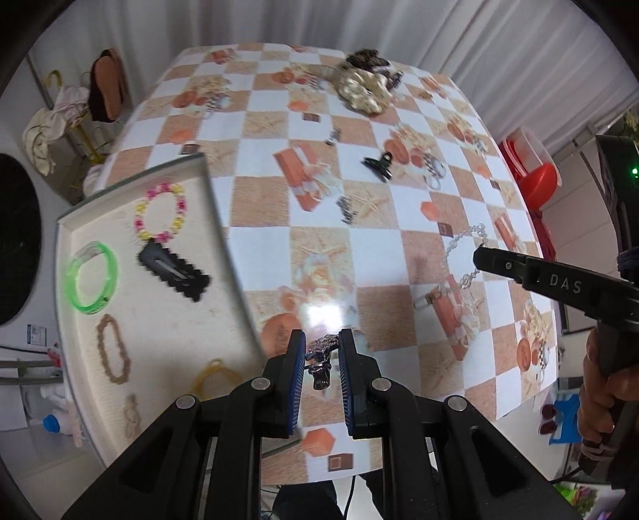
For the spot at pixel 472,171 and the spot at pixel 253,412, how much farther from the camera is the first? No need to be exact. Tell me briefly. 29 centimeters, approximately.
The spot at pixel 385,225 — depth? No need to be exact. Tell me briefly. Roughly 28 centimeters.
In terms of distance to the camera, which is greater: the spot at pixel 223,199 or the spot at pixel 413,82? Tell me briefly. the spot at pixel 413,82
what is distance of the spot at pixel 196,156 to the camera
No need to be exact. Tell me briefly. Approximately 21 centimeters.
